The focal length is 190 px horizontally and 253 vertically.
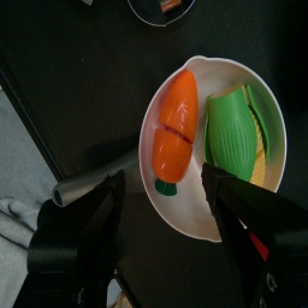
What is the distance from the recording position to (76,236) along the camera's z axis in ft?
0.24

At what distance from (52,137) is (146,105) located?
0.381ft

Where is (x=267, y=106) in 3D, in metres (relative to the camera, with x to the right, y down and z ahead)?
(0.086, -0.029, 0.141)

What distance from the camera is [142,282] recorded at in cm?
25.5

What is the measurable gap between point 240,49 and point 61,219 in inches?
6.53

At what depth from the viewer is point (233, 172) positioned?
5.71 inches

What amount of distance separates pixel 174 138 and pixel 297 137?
0.374 feet

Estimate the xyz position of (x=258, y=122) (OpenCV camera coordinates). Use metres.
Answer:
(0.079, -0.021, 0.144)

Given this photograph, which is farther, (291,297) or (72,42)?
(72,42)

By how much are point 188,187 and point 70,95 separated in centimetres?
14.4

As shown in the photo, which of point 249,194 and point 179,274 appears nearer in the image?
point 249,194

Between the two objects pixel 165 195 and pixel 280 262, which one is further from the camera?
pixel 165 195

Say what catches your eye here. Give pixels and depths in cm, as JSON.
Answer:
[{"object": "white oval bowl", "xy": [267, 106], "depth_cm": 14.1}]

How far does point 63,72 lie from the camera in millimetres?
197

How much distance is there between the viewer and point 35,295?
0.218 ft

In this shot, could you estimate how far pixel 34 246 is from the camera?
0.07 metres

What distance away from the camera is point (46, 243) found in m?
0.07

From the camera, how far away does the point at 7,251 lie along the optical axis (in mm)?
378
